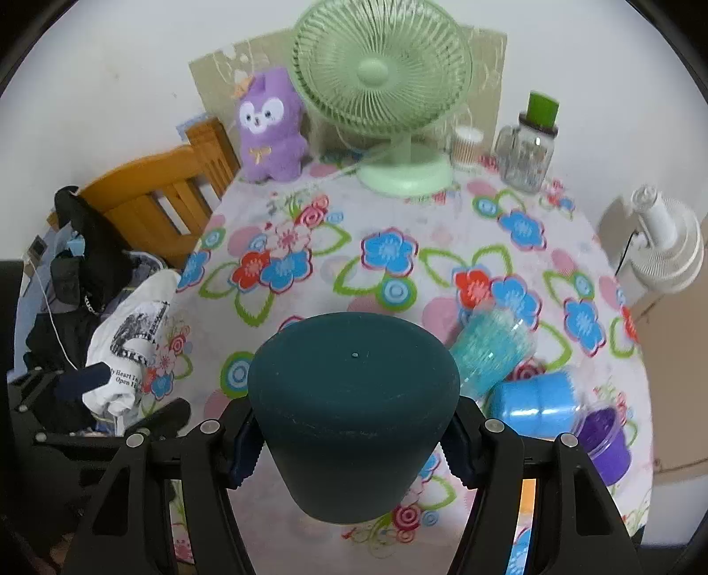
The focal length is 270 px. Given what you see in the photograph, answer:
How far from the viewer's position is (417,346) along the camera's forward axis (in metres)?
0.088

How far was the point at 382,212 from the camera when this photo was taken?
15.58 inches

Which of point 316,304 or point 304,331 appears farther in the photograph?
point 316,304

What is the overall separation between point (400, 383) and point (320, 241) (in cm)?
32.9

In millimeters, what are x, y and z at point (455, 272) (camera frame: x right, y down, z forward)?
(132, -39, 327)

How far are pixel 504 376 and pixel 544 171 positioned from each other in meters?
0.380

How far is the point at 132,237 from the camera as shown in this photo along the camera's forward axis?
68.8 cm

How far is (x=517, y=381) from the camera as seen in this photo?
0.669 feet

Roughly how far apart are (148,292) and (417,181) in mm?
650

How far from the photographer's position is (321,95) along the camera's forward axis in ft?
0.863

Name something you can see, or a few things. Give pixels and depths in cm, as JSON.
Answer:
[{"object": "purple plush", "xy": [270, 133], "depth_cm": 39.1}, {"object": "dark teal cup", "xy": [354, 412], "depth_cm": 6.5}, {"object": "green lid", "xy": [543, 110], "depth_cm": 26.5}, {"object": "green fan", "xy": [381, 102], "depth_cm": 25.1}, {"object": "floral tablecloth", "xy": [398, 221], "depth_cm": 38.1}, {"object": "turquoise cup", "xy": [491, 354], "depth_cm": 20.8}]

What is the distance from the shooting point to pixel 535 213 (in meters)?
0.370

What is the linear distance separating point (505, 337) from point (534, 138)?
1.159 feet

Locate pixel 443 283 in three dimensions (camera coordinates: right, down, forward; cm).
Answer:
(11.1, -2.4, 31.9)

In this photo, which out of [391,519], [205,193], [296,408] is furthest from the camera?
[205,193]

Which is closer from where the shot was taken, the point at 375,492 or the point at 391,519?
the point at 375,492

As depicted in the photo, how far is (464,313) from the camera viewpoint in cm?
29.6

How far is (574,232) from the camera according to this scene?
34.3 centimetres
